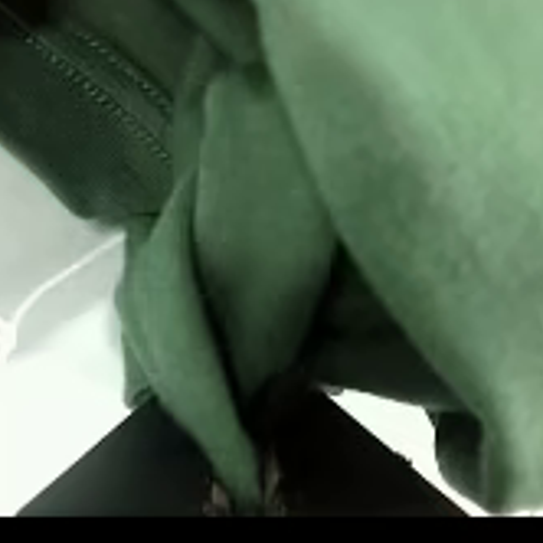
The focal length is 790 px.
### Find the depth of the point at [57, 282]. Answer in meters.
Looks like 0.170m.

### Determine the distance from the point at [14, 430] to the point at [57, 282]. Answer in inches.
Approximately 1.3in.

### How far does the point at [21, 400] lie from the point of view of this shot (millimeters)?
About 171mm.

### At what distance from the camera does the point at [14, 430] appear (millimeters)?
Close to 171mm.

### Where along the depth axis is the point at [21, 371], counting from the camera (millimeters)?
Depth: 169mm.

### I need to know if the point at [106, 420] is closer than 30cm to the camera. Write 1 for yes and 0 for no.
1

